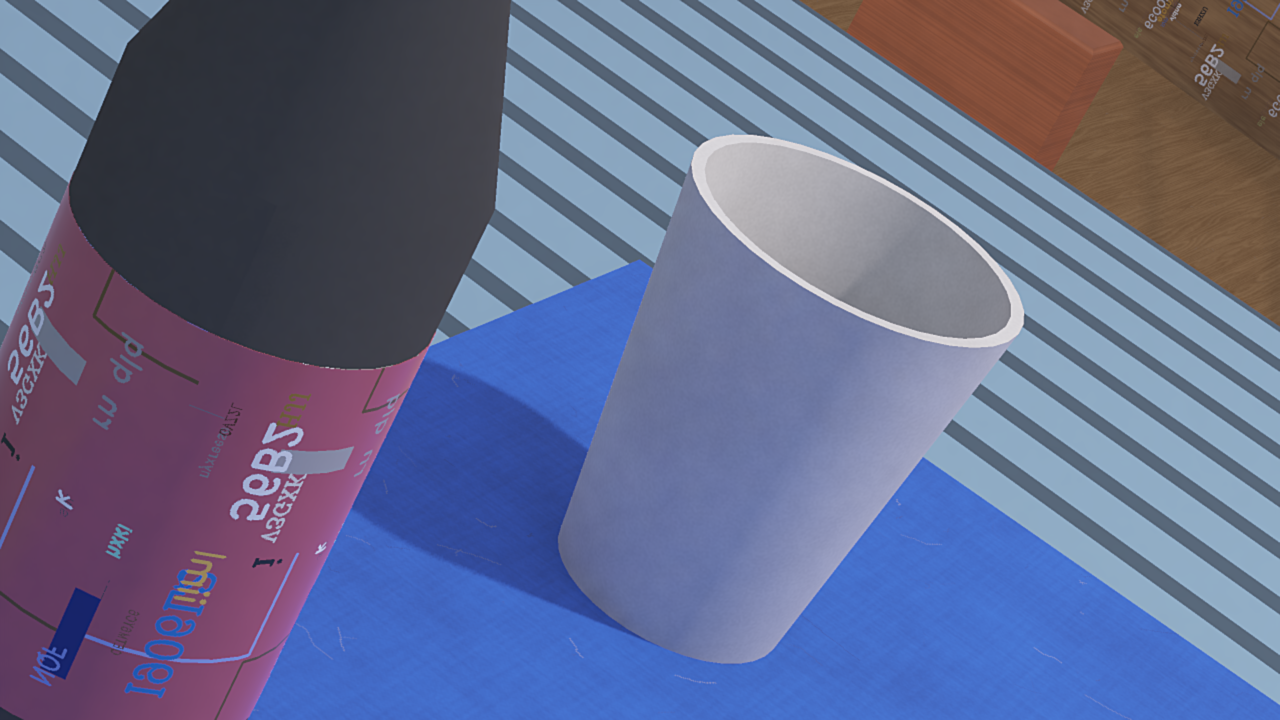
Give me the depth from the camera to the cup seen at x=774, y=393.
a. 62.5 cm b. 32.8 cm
a
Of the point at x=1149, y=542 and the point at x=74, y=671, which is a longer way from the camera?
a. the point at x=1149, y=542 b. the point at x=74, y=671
a
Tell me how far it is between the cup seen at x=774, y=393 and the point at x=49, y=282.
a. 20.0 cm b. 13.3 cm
a
